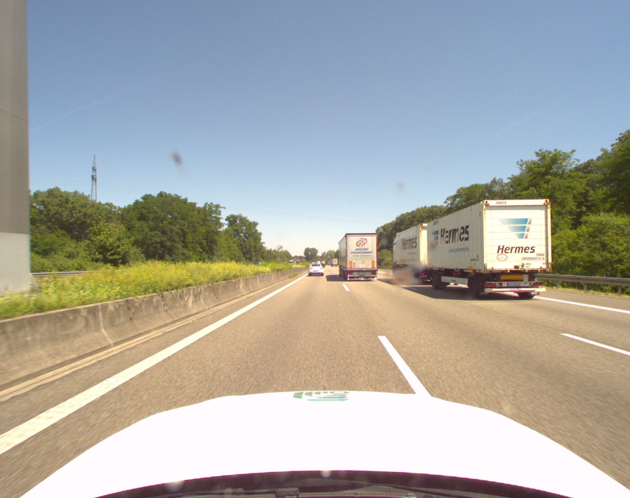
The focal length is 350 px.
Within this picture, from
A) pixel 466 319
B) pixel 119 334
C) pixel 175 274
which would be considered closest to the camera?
pixel 119 334

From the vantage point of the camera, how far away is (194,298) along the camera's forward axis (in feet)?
36.3

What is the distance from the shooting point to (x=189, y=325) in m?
8.82

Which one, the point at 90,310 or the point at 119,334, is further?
the point at 119,334

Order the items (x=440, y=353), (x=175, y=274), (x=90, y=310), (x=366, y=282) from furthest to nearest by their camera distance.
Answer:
(x=366, y=282)
(x=175, y=274)
(x=90, y=310)
(x=440, y=353)

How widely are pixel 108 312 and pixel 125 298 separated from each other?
2.45 ft

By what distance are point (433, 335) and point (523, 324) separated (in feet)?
8.87

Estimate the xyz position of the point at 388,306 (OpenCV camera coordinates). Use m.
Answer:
(2.50, 1.96, 11.76)

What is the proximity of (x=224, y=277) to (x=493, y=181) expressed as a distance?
80.2m

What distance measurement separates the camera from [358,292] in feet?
57.8

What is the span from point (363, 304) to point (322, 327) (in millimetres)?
4681

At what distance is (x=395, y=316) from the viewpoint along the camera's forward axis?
9.74m

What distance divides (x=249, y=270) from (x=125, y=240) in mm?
34534

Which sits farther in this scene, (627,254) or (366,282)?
(366,282)

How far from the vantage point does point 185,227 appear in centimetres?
6328

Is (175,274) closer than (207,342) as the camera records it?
No

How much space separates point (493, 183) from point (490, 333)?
82289 millimetres

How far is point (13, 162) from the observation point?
6.35 m

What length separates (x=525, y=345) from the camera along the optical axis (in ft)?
20.2

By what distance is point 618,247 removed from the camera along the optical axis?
19.2 meters

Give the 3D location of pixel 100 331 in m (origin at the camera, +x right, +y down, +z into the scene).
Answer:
(-3.97, 1.51, 6.38)

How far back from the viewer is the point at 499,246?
39.9 ft

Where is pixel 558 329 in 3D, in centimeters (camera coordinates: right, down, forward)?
(533, 174, 753)
